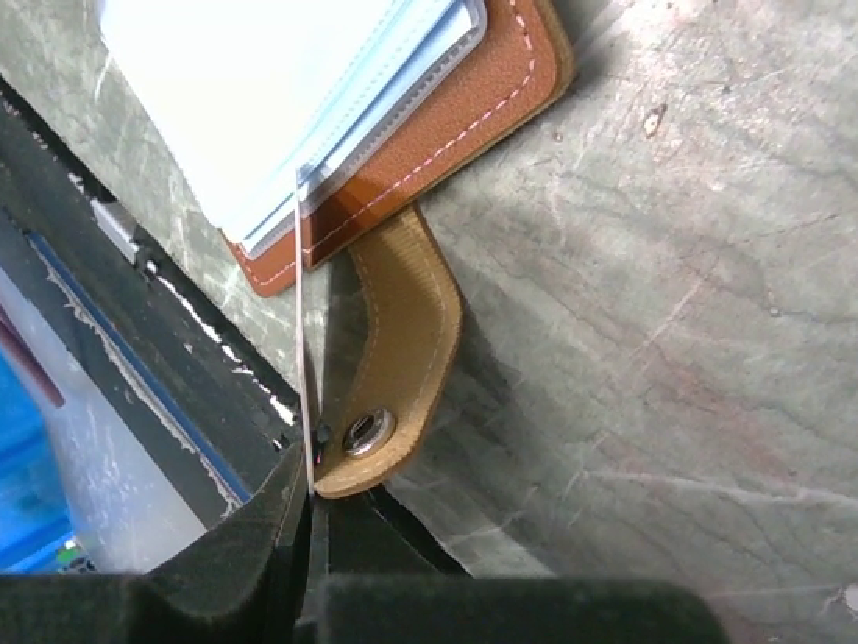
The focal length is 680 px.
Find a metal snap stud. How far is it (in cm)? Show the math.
Pixel: (372, 429)
Edges: (343, 449), (393, 416)
Size in the image = √((393 - 343)² + (449 - 416)²) = 60 px
Physical size ≈ 1.1 cm
Distance = focal length × physical size / size in the image = 680 × 1.1 / 60 = 12.5 cm
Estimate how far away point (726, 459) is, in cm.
9.5
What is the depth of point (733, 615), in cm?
10.5
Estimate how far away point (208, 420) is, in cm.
24.1
